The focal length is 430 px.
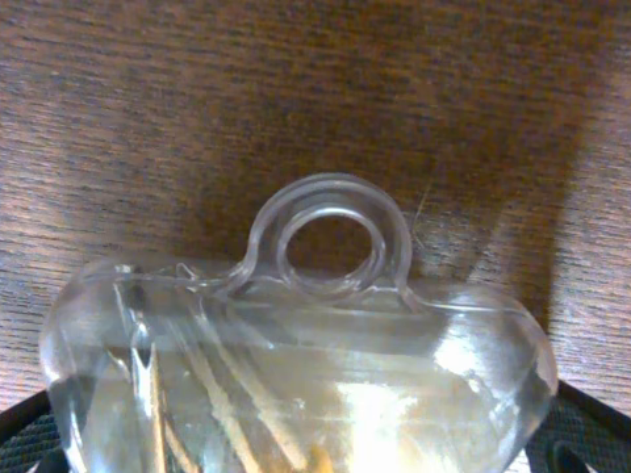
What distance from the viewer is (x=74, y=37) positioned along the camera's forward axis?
0.204ft

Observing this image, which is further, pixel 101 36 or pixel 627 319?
pixel 627 319

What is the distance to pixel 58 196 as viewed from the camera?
0.07m

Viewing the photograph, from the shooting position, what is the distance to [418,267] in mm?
81

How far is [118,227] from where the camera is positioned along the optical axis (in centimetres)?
7.7

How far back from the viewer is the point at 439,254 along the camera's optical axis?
0.08 metres

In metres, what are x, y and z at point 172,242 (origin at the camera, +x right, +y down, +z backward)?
(-0.026, 0.001, -0.078)

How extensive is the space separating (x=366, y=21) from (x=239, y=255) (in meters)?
0.04

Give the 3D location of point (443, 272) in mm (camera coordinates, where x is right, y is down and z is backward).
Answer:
(24, 7, -81)

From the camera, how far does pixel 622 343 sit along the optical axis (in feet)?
0.30

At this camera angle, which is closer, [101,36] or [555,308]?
[101,36]

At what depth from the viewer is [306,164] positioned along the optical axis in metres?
0.07

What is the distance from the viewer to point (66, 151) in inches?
2.75

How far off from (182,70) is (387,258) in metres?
0.05

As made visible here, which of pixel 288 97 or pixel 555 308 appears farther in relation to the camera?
pixel 555 308

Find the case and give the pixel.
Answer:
[299,354]

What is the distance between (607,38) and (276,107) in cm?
5.0
